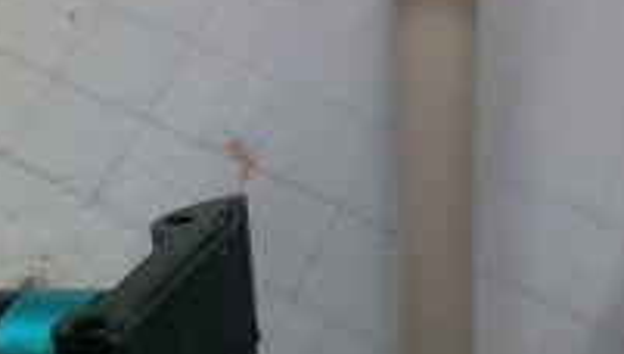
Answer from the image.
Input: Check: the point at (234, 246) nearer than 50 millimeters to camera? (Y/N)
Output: N.
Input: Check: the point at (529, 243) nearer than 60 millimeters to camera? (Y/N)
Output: N.
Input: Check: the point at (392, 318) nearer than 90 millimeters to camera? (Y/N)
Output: N.
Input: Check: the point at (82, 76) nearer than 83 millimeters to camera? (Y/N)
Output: N.
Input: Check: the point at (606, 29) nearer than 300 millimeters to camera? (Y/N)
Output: Y.
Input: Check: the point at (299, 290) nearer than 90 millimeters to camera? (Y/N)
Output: N.
